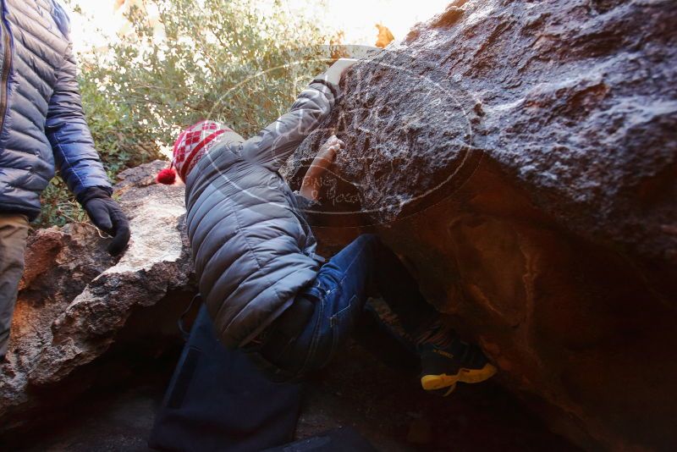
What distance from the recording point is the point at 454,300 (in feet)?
6.35

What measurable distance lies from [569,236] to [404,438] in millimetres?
1654

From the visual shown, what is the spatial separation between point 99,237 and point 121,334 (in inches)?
29.2

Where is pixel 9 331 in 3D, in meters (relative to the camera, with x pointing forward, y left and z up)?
(2.22, 1.77, -0.57)

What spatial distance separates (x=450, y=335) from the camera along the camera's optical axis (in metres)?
2.10

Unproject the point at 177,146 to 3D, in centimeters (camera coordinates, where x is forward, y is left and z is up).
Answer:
(227, 89, 44)

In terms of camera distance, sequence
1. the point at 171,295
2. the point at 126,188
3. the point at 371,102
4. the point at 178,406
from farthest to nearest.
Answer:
the point at 126,188
the point at 171,295
the point at 178,406
the point at 371,102

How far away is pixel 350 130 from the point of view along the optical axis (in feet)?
6.90

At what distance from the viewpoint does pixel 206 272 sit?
1.92 metres

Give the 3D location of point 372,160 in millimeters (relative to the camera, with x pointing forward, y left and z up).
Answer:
(1875, -156, 299)

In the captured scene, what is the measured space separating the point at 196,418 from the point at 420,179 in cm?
185

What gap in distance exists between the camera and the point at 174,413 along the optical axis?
234 cm

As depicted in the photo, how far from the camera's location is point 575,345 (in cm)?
162

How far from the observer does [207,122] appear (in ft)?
7.66

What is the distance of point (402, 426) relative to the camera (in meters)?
2.49

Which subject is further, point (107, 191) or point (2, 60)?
point (107, 191)

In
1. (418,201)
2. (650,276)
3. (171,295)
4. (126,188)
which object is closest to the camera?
(650,276)

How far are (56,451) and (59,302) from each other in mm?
916

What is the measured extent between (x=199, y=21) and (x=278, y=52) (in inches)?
29.0

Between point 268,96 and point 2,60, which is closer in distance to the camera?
point 2,60

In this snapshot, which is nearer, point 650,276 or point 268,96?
point 650,276

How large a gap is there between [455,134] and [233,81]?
7.77 feet

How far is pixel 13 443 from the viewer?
2.60 m
